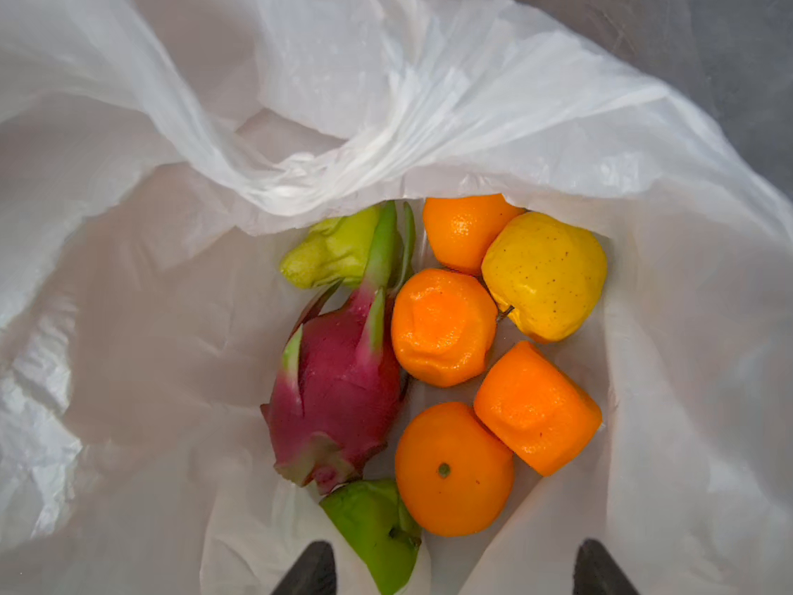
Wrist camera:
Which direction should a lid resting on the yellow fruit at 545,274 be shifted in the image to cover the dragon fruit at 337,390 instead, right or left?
Left

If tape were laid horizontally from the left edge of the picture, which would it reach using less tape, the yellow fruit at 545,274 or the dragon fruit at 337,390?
The dragon fruit

